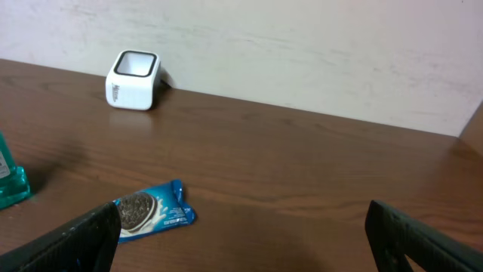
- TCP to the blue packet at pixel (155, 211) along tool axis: 127 millimetres.
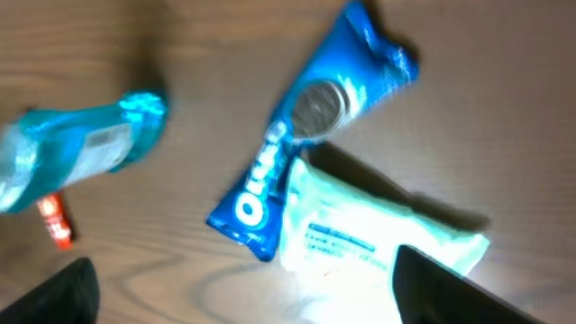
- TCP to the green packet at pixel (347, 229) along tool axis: 133 millimetres.
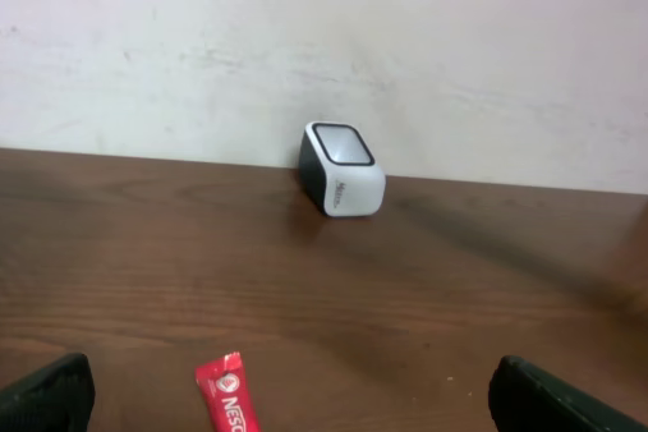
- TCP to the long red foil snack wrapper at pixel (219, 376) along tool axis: 142 millimetres.
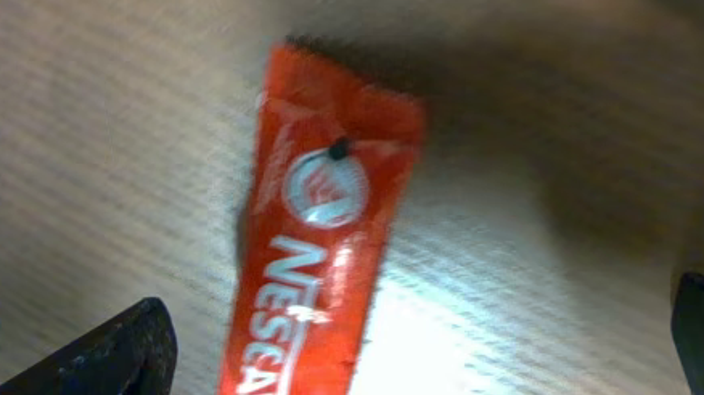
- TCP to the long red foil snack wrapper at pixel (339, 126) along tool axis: 16 millimetres.
